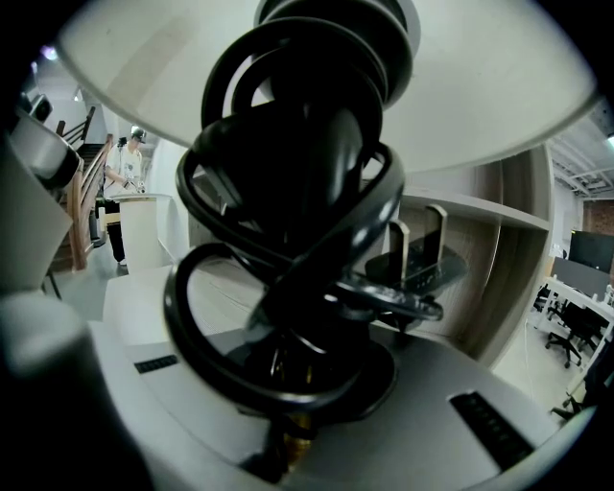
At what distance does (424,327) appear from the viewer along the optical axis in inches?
7.28

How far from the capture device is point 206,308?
0.748 feet

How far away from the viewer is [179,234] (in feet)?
2.455

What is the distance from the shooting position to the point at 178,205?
708 mm
